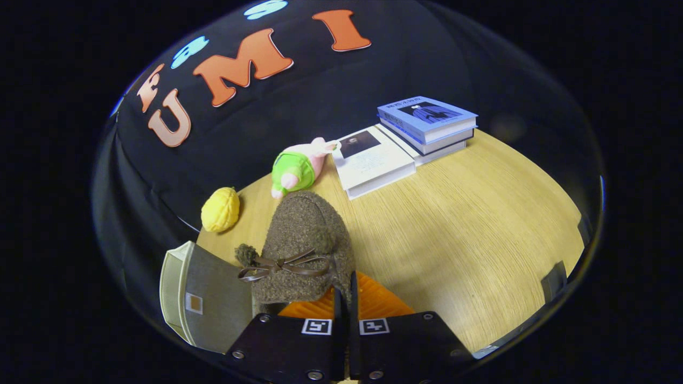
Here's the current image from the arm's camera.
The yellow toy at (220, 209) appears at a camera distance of 45cm.
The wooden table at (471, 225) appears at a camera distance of 22cm.
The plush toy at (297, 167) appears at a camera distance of 39cm.
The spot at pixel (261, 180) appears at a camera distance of 62cm.
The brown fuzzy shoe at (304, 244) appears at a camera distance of 13cm.
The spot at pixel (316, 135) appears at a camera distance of 66cm.
